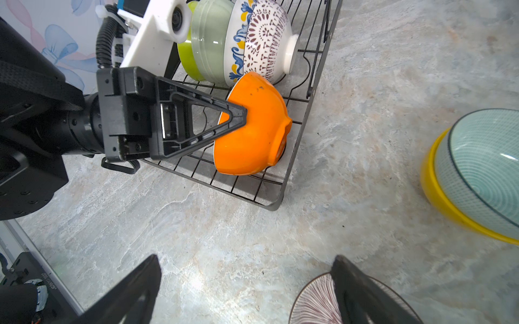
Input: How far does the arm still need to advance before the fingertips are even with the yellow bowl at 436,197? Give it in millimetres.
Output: That'd be 82 mm.
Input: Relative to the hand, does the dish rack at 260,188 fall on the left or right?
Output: That's right.
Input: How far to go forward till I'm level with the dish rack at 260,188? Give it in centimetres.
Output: Close to 17.1 cm.
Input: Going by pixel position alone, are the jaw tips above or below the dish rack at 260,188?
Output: In the image, the jaw tips are below the dish rack at 260,188.
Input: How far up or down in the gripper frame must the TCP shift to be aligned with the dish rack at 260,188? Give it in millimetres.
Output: You'd move 71 mm down.
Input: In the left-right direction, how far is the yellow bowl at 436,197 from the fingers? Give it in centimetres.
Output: It's 18.2 cm to the right.
